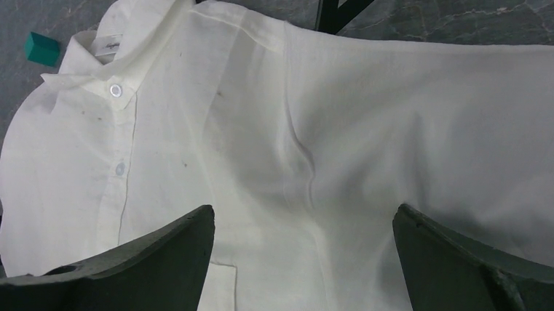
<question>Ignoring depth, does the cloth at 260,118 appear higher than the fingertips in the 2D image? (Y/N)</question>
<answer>Y</answer>
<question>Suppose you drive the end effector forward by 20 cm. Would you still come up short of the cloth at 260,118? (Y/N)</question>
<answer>N</answer>
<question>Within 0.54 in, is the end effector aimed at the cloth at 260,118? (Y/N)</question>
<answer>N</answer>
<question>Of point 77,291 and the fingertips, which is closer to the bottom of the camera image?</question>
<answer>point 77,291</answer>
